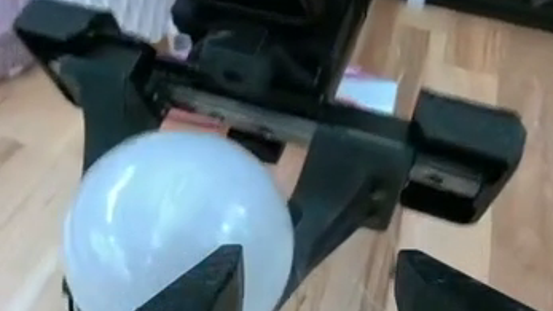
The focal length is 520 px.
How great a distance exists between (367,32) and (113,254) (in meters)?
0.35

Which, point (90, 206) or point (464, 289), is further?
point (90, 206)

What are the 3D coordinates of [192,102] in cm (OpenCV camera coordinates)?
(-3.2, -1.9, 19.4)

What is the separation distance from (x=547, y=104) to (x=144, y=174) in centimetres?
35.2

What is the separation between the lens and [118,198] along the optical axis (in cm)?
13.6

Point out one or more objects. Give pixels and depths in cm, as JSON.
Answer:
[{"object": "lightbulb", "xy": [176, 235], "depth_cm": 13.2}]

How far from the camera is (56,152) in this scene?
1.046ft

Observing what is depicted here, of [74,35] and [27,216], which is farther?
[27,216]

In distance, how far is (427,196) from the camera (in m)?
0.19

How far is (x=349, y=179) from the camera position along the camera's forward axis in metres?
0.16

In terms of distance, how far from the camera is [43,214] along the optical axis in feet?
0.94

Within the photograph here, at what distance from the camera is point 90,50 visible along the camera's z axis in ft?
0.61

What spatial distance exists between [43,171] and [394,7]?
13.00 inches

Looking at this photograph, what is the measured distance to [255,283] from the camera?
0.14 metres

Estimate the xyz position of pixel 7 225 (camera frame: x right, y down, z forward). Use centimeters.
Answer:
(-15.0, 3.9, 27.9)

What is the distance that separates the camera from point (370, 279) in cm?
27.6

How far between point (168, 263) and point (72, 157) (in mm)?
214

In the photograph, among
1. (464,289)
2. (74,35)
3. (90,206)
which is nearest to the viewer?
(464,289)
